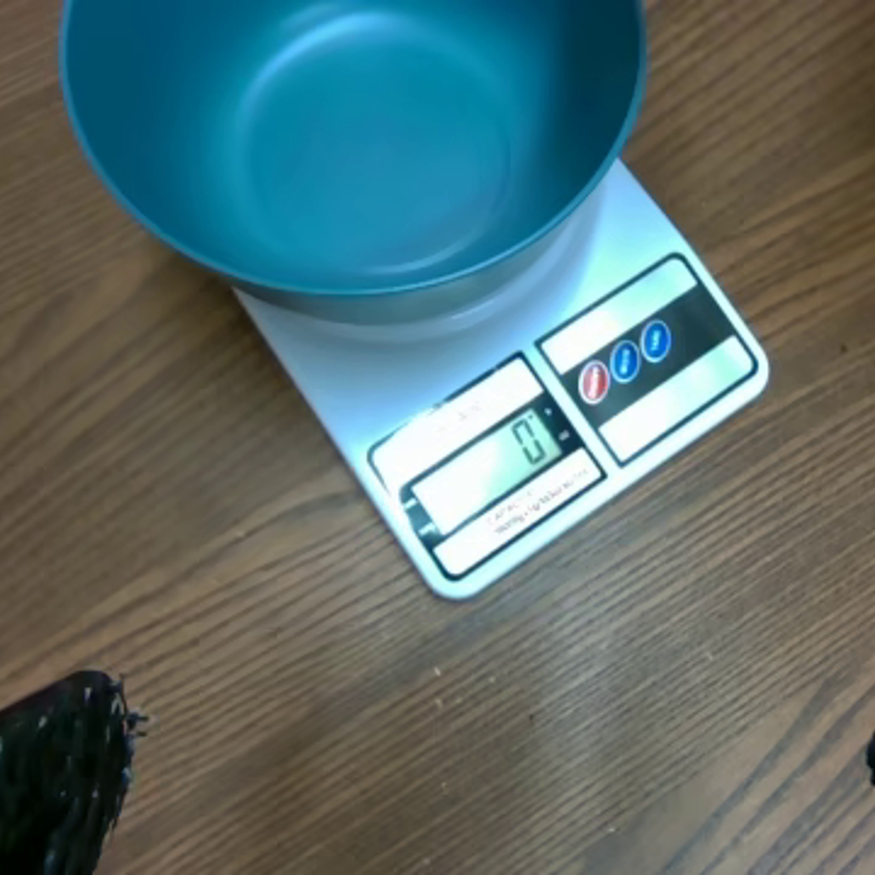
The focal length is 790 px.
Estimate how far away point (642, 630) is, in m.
0.287
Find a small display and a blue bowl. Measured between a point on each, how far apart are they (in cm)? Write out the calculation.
Small display: pixel (514, 450), depth ~ 28.2 cm
Blue bowl: pixel (351, 147), depth ~ 28.5 cm
Difference in the image plane ~ 12.5 cm
Depth difference = 28.5 - 28.2 = 0.3 cm
Distance = sqrt(difference in the image plane**2 + depth difference**2) = sqrt(12.5**2 + 0.3**2) = 12.5 cm
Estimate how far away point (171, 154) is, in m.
0.259
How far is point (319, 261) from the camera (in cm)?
27.5
